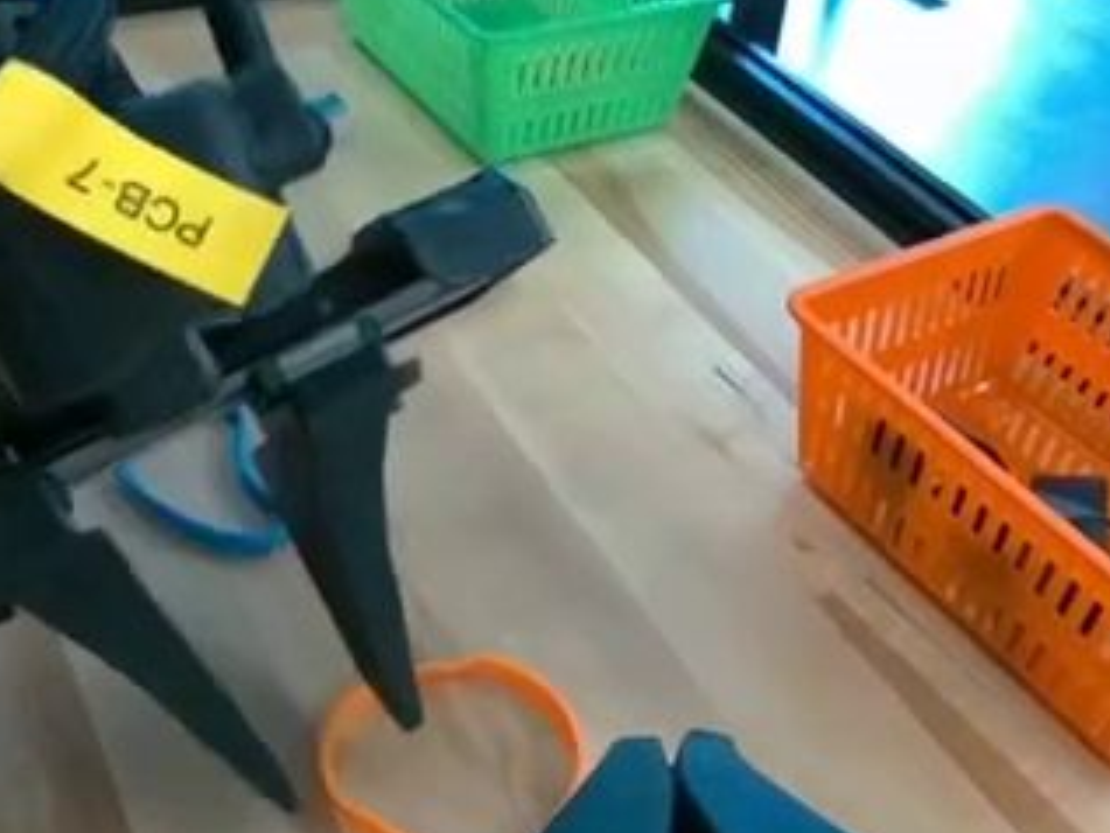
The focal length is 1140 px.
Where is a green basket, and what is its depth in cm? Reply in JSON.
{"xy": [537, 47], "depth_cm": 40.2}
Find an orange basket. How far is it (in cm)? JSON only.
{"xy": [1013, 337], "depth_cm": 36.0}
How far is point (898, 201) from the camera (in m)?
0.425
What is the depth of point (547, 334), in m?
0.372
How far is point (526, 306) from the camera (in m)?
0.381
